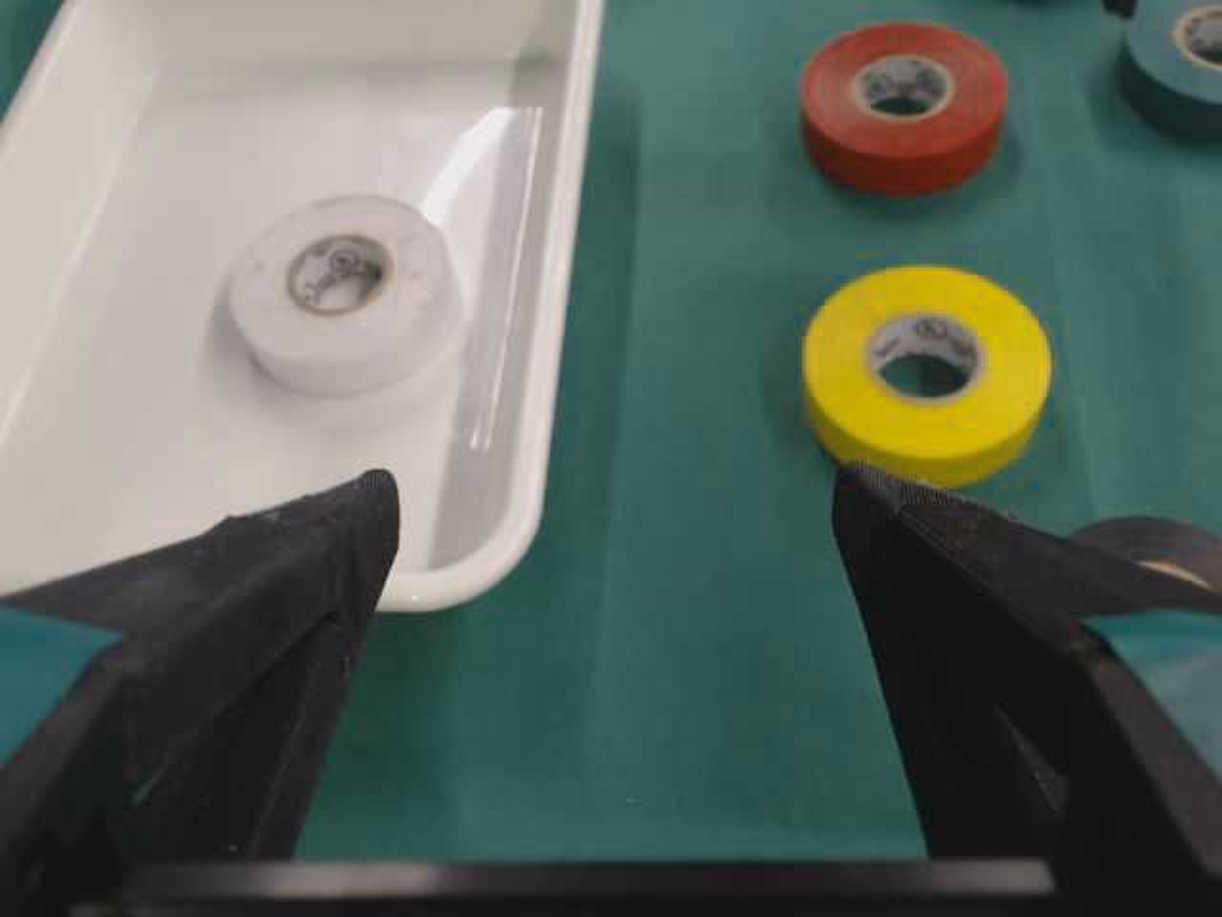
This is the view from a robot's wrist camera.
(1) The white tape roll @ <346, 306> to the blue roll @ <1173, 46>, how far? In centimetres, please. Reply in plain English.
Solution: Around 31.6 cm, point to point.
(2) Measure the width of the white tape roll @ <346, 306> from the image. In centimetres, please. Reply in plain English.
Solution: About 7.4 cm, judging by the image.
